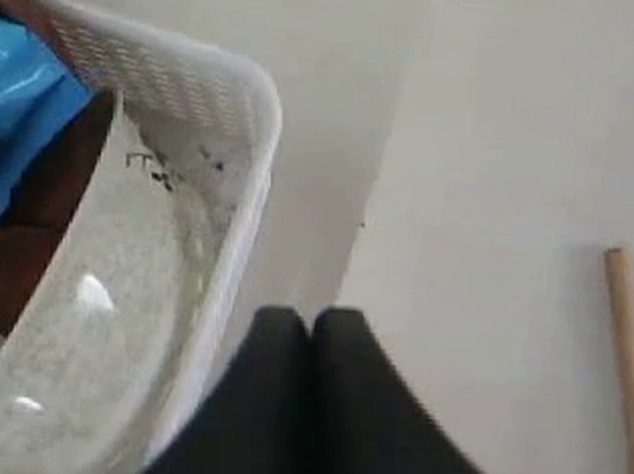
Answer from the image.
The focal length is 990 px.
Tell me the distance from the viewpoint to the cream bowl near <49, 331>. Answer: 23.0cm
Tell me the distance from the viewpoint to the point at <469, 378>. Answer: 33.6cm
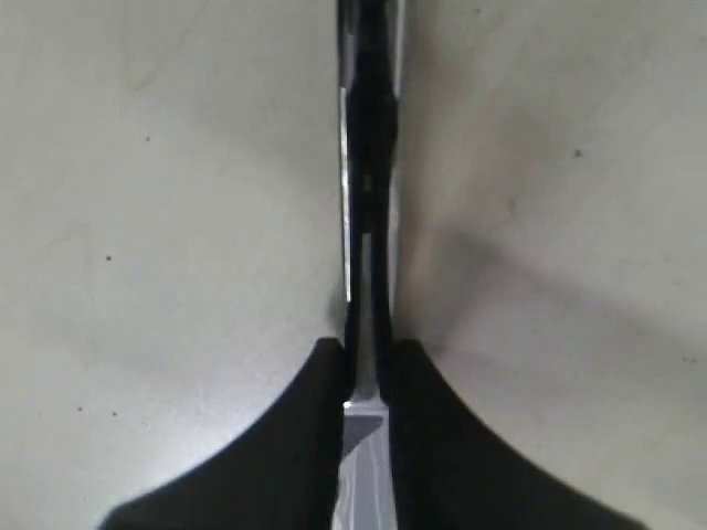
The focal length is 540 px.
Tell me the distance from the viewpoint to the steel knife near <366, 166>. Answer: 9.3cm
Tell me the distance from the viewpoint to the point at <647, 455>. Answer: 12.9cm
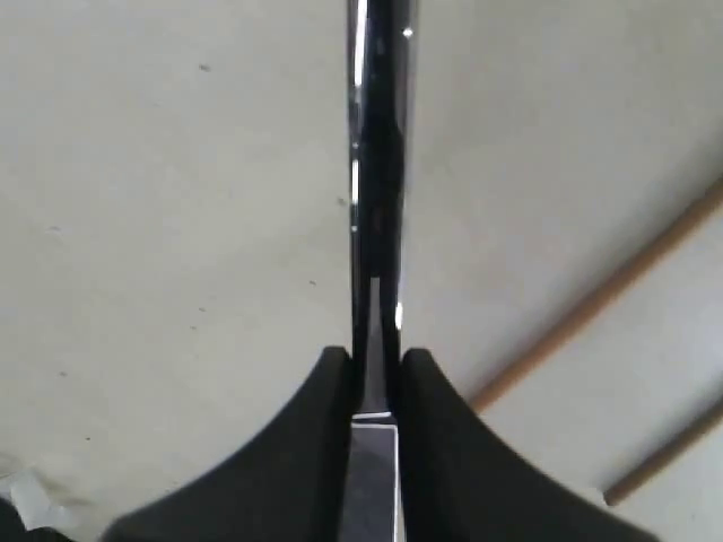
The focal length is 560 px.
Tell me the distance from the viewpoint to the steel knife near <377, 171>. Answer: 9.2cm
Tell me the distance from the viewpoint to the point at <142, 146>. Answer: 17.2cm
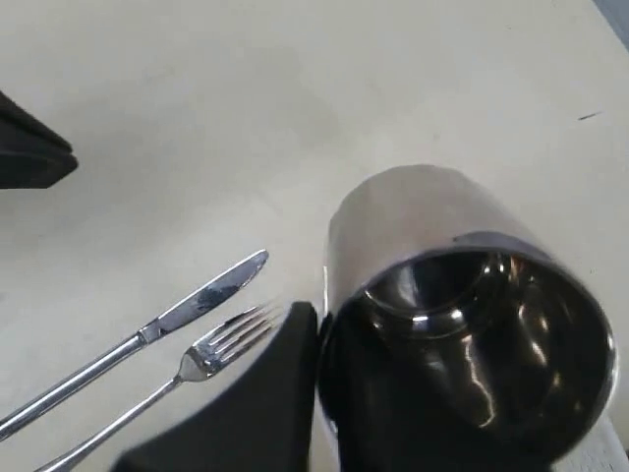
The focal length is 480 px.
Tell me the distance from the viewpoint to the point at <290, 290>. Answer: 35.0cm
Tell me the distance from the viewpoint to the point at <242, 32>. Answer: 38.2cm
